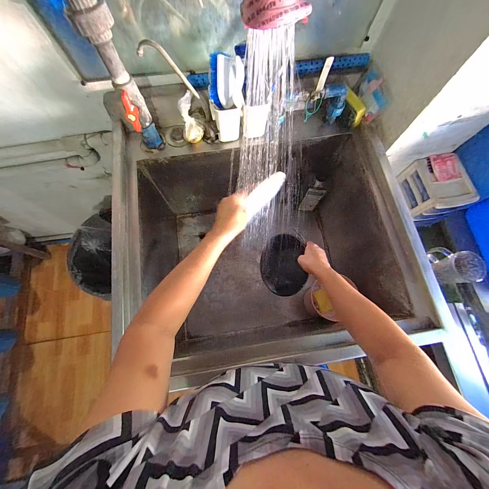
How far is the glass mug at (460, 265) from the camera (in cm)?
69.3
